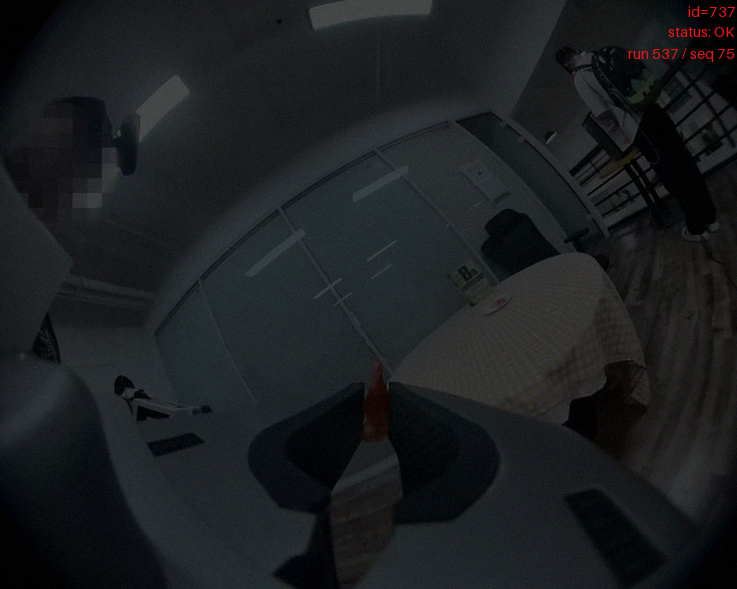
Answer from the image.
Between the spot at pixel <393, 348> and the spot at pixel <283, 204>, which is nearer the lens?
The spot at pixel <393, 348>

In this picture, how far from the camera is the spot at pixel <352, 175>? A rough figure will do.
1.5 m

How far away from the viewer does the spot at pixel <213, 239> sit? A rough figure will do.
1.6 m

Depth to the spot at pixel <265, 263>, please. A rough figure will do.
1.5 m

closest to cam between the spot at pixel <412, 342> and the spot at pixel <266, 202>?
The spot at pixel <412, 342>

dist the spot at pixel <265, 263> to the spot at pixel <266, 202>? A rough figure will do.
0.6 m

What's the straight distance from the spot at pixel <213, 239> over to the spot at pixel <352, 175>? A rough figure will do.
1.5 m

